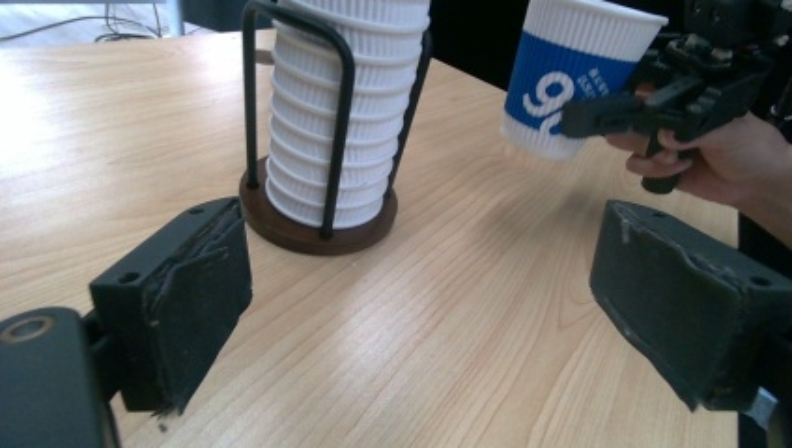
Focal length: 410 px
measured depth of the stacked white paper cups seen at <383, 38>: 0.185 m
